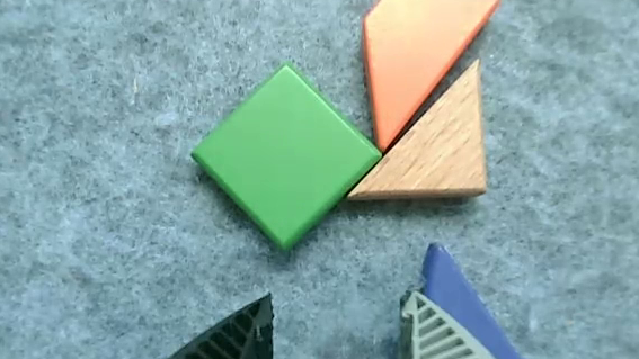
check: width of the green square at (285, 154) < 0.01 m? no
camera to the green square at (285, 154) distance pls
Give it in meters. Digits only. 0.128
